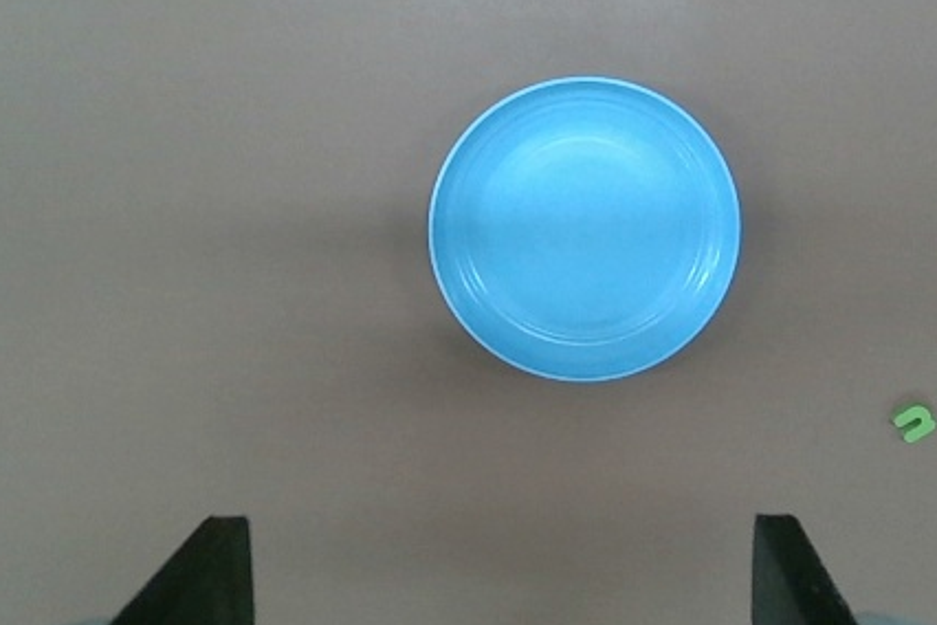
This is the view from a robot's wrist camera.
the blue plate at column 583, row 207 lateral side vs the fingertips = right
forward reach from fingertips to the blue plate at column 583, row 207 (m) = 0.40
